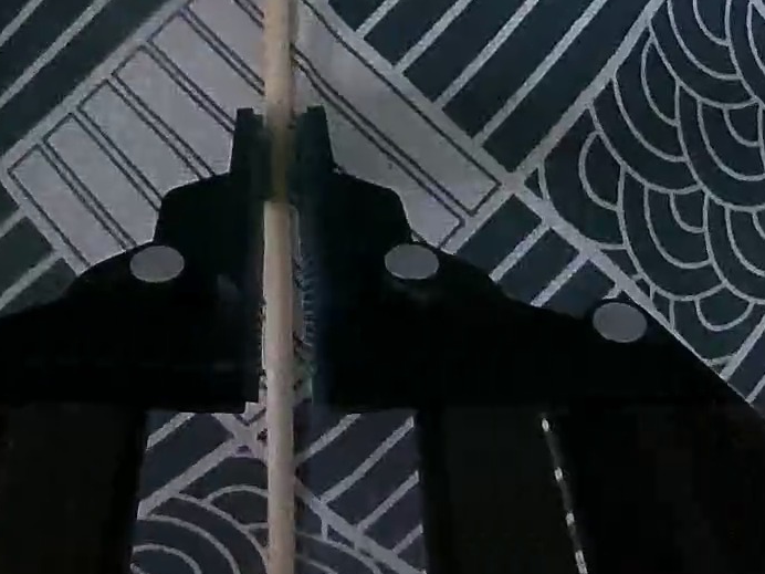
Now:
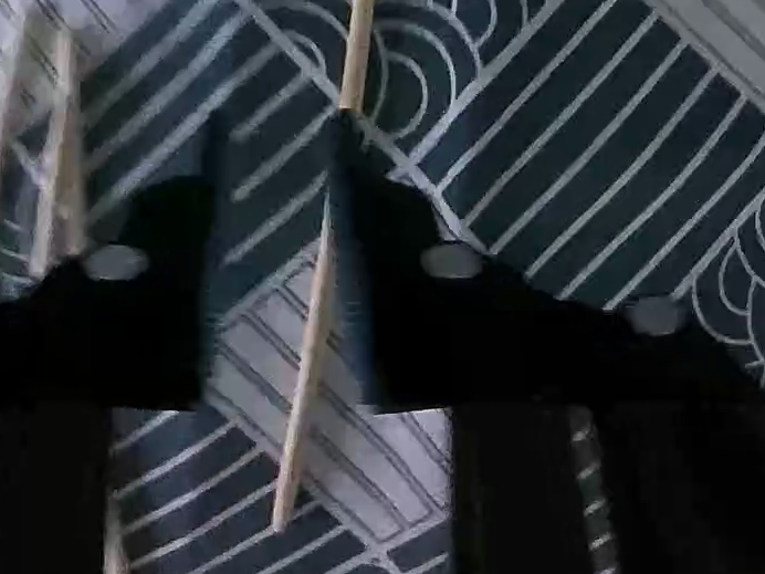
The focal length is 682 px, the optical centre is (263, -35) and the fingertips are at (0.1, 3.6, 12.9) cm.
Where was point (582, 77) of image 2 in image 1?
out of view
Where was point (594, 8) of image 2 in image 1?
out of view
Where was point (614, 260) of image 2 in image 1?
[515, 41]
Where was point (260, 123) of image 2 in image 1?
out of view
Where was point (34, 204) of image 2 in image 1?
out of view
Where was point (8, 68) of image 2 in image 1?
out of view
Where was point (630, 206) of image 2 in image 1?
out of view
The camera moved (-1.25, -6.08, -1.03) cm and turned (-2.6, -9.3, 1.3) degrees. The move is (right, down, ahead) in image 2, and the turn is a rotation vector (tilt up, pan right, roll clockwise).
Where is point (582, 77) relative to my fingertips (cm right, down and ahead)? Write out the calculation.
In image 1: out of view, so can't triangulate
Depth by eye ≈ 15.0 cm
Right of the camera ≈ 7.7 cm
Down from the camera ≈ 2.7 cm
From the fingertips = (right, down, depth) − fingertips = (7.7, 2.7, 15.0) − (0.1, 3.6, 12.9) = (7.6, -0.9, 2.1) cm
Is that point where the fingertips would close? no
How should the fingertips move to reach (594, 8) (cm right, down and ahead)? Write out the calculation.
In image 1: out of view, so can't triangulate
Depth by eye ≈ 15.4 cm
Right of the camera ≈ 8.2 cm
Down from the camera ≈ 1.1 cm
From the fingertips = (right, down, depth) − fingertips = (8.2, 1.1, 15.4) − (0.1, 3.6, 12.9) = (8.1, -2.5, 2.5) cm
Is that point where the fingertips would close? no
